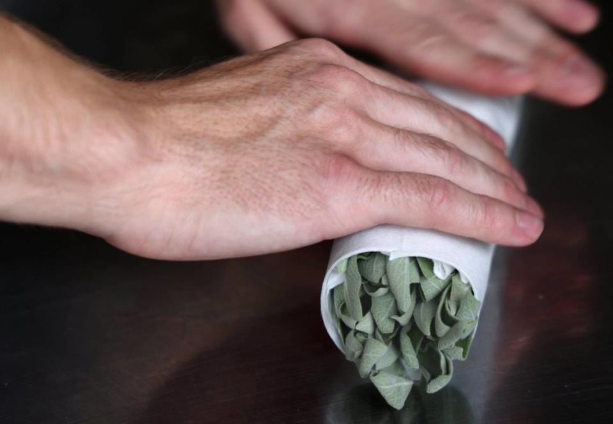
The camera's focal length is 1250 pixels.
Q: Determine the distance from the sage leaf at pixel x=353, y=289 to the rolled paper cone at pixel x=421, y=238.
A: It comes to 3.2 centimetres.
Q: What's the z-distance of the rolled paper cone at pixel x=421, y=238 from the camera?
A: Roughly 45.8 centimetres.
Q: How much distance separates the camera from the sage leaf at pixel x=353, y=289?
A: Estimated at 45.2 centimetres.
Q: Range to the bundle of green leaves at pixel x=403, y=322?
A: Close to 45.3 centimetres.
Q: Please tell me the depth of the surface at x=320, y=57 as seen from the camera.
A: It's 51.2 centimetres away.
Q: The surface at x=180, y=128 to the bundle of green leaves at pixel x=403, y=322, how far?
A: I get 10.9 centimetres.
